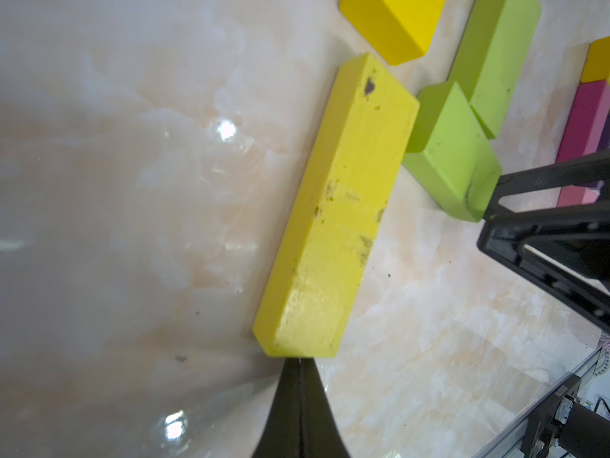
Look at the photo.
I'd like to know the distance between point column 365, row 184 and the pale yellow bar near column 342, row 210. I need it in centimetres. Roughly 1 cm in a straight line.
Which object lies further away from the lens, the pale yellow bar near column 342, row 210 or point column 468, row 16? Probably point column 468, row 16.
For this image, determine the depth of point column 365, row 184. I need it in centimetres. 8 cm.
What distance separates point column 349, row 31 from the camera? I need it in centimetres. I'd estimate 8 cm.
